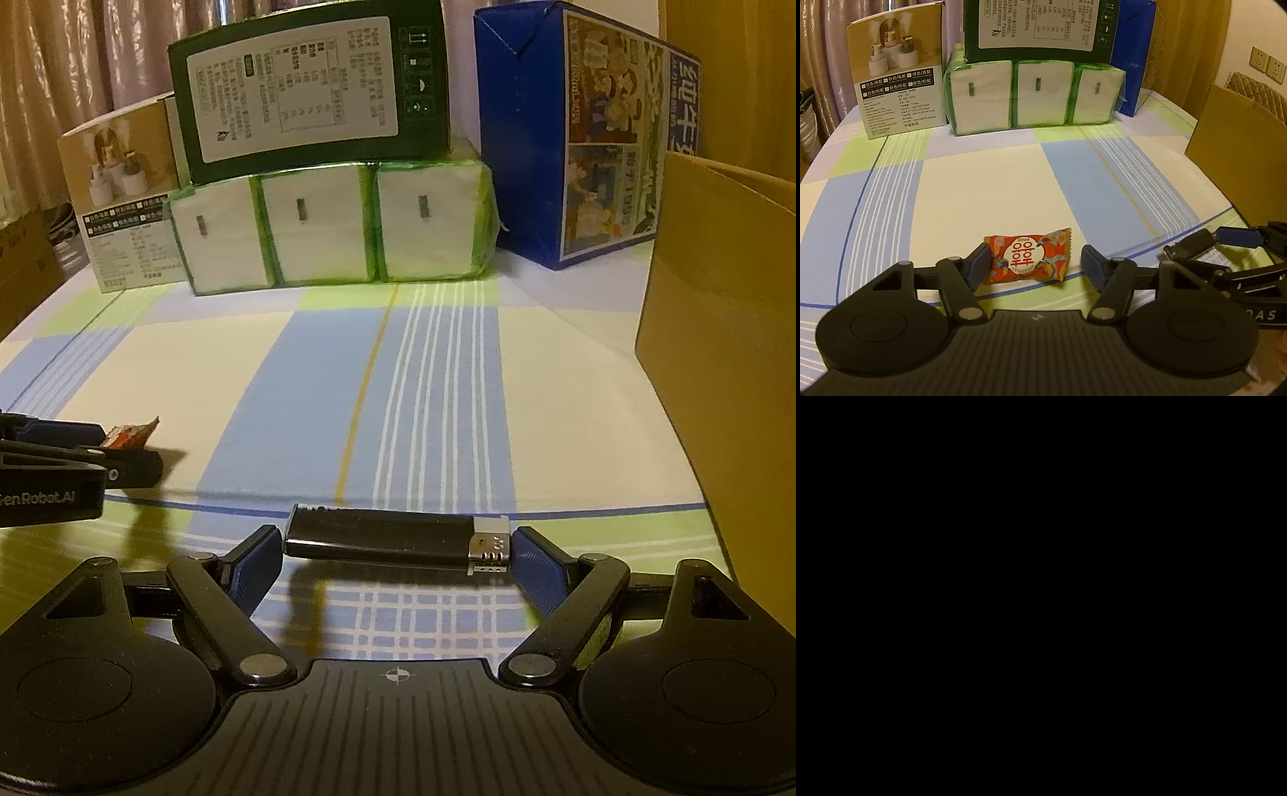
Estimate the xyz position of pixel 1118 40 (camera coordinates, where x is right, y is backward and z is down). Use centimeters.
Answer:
(13.8, -30.7, -26.1)

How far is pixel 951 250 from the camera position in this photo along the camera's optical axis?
0.550 ft

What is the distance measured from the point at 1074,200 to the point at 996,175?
8.4 centimetres

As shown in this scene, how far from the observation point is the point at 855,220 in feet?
0.558

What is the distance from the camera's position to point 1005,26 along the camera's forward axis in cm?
21.0

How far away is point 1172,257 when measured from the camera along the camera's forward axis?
0.513 feet

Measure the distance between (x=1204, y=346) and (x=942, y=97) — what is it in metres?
0.337

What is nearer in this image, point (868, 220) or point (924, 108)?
point (868, 220)

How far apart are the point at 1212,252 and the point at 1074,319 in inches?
8.37

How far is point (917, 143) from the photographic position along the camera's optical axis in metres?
0.267

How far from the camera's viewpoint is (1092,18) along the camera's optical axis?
225mm

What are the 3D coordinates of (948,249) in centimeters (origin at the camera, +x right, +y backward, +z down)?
(-7.1, -16.7, 4.5)

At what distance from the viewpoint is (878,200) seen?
19.3cm

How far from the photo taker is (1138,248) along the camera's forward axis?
0.601 ft

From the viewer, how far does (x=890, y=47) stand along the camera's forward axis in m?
0.196

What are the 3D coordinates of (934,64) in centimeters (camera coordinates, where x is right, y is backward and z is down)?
(-13.2, -23.7, -16.4)

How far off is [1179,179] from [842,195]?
16.59 inches

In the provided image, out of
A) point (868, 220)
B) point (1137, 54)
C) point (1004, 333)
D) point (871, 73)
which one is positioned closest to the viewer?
point (1004, 333)

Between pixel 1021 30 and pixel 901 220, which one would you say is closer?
pixel 901 220

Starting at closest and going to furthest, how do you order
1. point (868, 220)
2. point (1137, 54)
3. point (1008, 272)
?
1. point (1008, 272)
2. point (868, 220)
3. point (1137, 54)

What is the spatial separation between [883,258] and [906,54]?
23.9cm

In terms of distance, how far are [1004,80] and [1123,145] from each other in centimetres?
18.6

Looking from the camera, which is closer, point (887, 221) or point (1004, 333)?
point (1004, 333)
